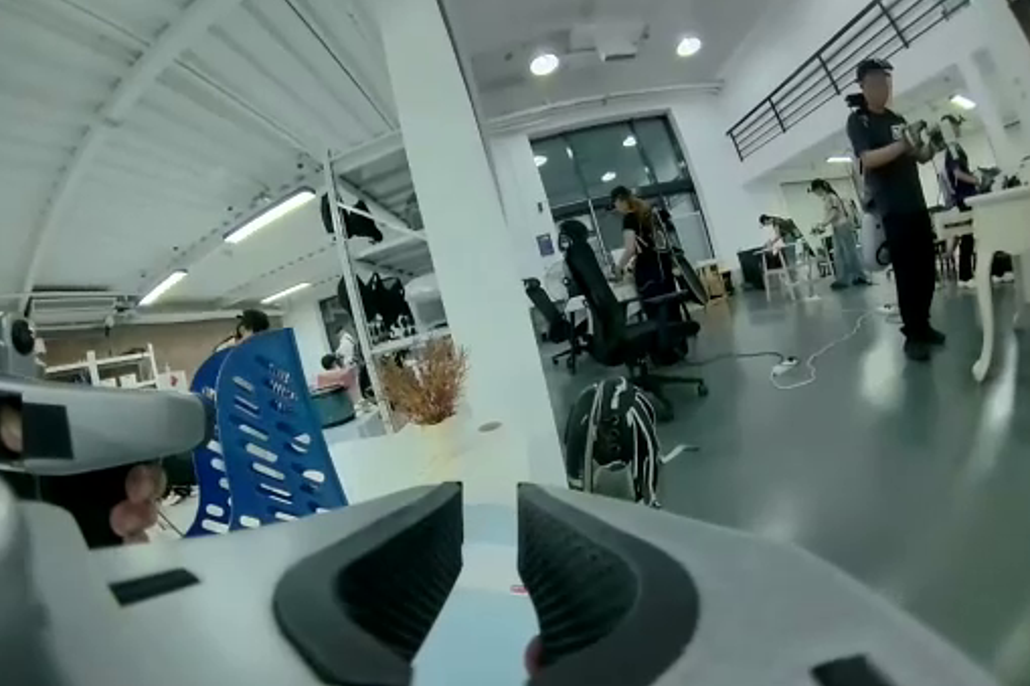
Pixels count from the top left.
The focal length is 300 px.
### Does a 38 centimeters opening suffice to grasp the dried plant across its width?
yes

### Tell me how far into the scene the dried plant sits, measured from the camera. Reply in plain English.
Roughly 59 centimeters from the viewpoint.

